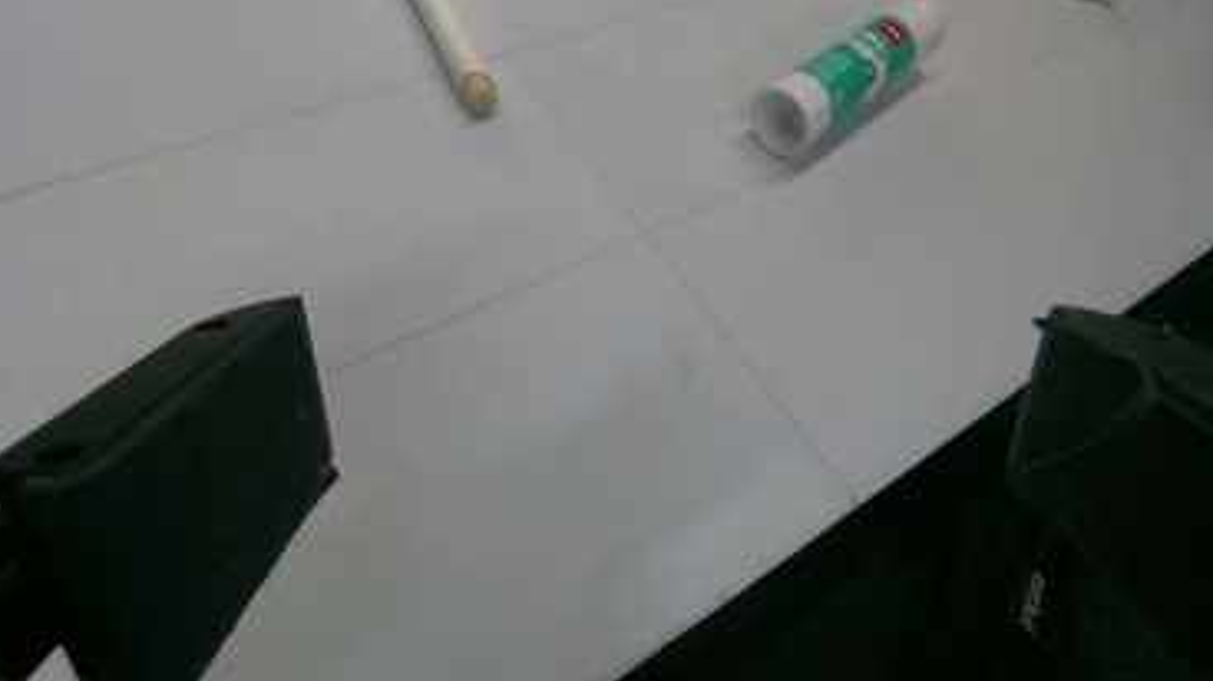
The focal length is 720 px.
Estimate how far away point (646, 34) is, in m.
0.28
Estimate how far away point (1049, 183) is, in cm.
28.4
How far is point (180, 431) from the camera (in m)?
0.06
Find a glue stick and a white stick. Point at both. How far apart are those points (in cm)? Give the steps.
Glue stick: at (841, 77), depth ≈ 25.1 cm
White stick: at (474, 84), depth ≈ 23.8 cm
Offset in the image plane ≈ 12.6 cm
Depth offset = 25.1 − 23.8 = 1.3 cm
Distance = √(offset in the image plane² + depth offset²) = √(12.6² + 1.3²) = 12.7 cm
